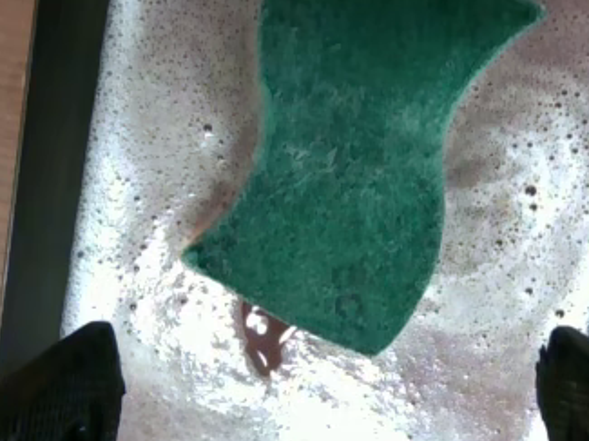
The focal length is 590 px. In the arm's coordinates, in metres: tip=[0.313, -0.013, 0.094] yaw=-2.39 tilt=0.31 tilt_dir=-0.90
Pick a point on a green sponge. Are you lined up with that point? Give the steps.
Green sponge: pixel (363, 167)
Going straight down, the gripper lands at: (320, 233)
Error right in the image ≈ 0.011 m
Error up in the image ≈ 0.019 m
Image right, in the arm's axes = (cos(yaw), sin(yaw)) = (cos(-2.39), sin(-2.39)) = (-0.731, -0.683)
Image up, in the arm's axes = (-sin(yaw), cos(yaw)) = (0.683, -0.731)
Move = error right × image right + error up × image up = 0.011 × (-0.731, -0.683) + 0.019 × (0.683, -0.731) = (0.005, -0.021) m
Target = tip + move = (0.313, -0.013) + (0.005, -0.021) = (0.318, -0.034) m
Distance to move = √(0.005² + (-0.021)²) = 0.022 m
Lined up (within 0.02 m)? 0.022 ≥ 0.02, so no
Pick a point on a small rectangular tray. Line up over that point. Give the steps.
Small rectangular tray: pixel (91, 95)
Going straight down, the gripper lands at: (320, 233)
Error right in the image ≈ -0.073 m
Error up in the image ≈ 0.036 m
Image right, in the arm's axes = (cos(yaw), sin(yaw)) = (cos(-2.39), sin(-2.39)) = (-0.731, -0.683)
Image up, in the arm's axes = (-sin(yaw), cos(yaw)) = (0.683, -0.731)
Move = error right × image right + error up × image up = -0.073 × (-0.731, -0.683) + 0.036 × (0.683, -0.731) = (0.078, 0.024) m
Target = tip + move = (0.313, -0.013) + (0.078, 0.024) = (0.391, 0.011) m
Distance to move = √(0.078² + 0.024²) = 0.082 m
Lined up before moving (within 0.02 m)? 0.082 ≥ 0.02, so no
